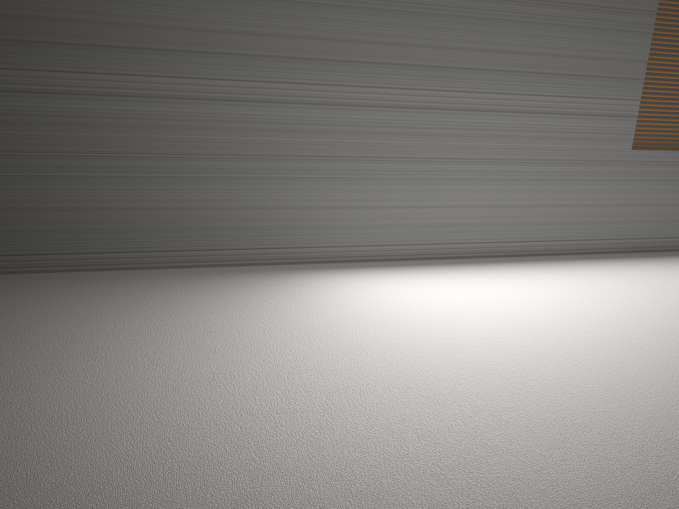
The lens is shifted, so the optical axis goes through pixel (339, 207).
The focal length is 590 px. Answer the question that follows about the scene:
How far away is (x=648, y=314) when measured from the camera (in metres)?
2.80

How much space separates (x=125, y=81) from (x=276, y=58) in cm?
72

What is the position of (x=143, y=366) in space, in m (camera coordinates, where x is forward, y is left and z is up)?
(2.07, 0.69, -0.56)

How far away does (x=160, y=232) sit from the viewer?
295 centimetres

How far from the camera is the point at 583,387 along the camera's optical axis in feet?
6.94

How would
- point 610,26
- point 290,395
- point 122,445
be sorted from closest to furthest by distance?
point 122,445
point 290,395
point 610,26

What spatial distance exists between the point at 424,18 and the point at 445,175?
0.85 meters

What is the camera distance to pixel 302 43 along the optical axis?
2.89m

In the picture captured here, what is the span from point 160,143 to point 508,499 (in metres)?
2.14

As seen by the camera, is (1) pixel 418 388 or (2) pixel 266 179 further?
(2) pixel 266 179

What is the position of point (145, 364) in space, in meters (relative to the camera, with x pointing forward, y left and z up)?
(2.08, 0.69, -0.56)

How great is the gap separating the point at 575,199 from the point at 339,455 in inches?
97.7

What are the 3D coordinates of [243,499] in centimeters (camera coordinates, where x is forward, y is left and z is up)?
(148, 24, -74)

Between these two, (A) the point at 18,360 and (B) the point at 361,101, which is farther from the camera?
(B) the point at 361,101

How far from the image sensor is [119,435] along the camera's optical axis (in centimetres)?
170

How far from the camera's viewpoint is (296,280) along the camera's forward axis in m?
2.95

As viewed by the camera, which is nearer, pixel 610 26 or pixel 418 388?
pixel 418 388

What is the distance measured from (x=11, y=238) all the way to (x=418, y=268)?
205 cm

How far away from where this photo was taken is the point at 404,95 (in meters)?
3.10

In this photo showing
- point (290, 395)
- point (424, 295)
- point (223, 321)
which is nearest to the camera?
point (290, 395)

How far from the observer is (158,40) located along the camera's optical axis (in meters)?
2.72

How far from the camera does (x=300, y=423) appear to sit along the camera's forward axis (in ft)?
5.93

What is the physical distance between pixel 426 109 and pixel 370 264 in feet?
2.96
